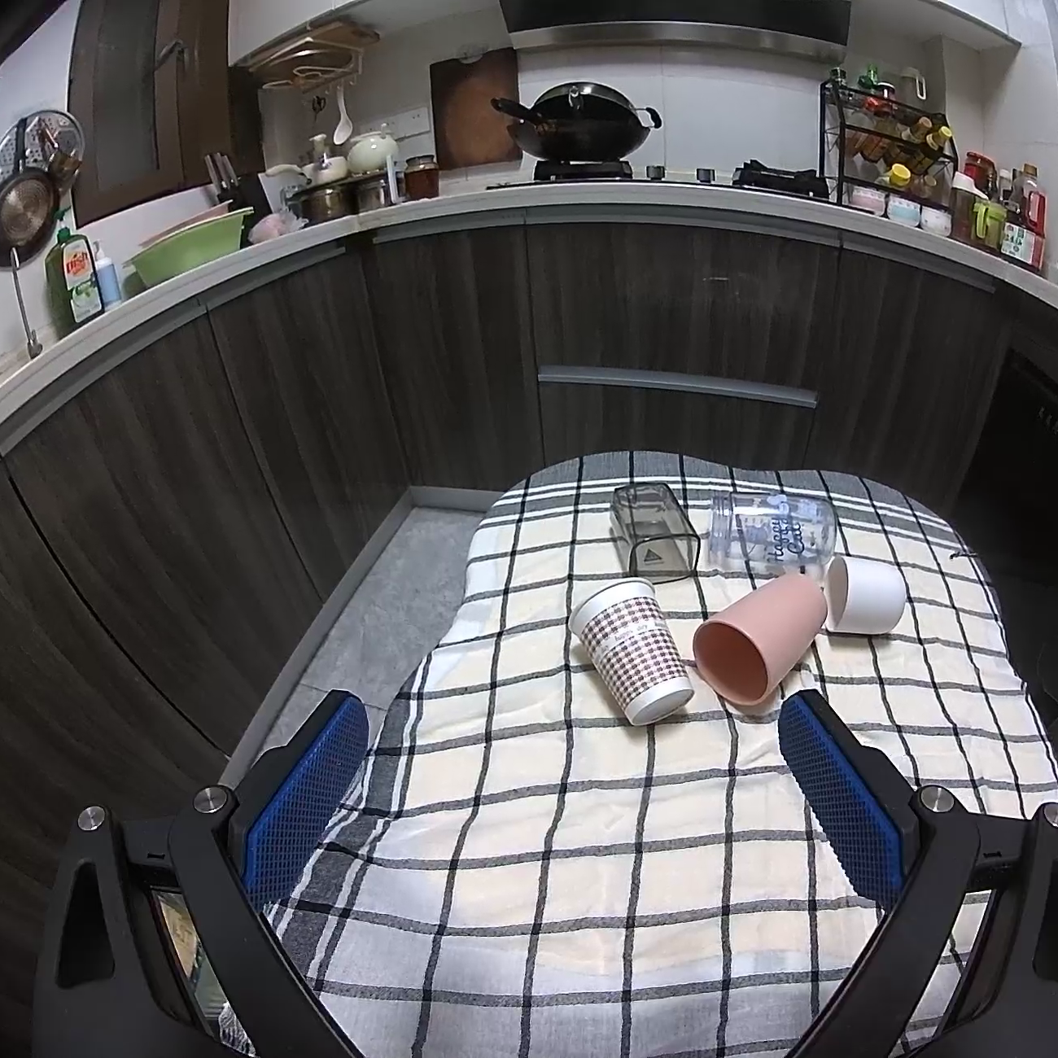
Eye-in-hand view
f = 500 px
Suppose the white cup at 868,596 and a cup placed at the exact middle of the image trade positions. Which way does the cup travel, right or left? Right.
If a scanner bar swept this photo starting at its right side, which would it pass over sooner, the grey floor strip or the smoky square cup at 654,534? The smoky square cup.
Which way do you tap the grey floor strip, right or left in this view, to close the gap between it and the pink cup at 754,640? Right.
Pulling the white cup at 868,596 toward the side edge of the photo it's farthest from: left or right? Left.
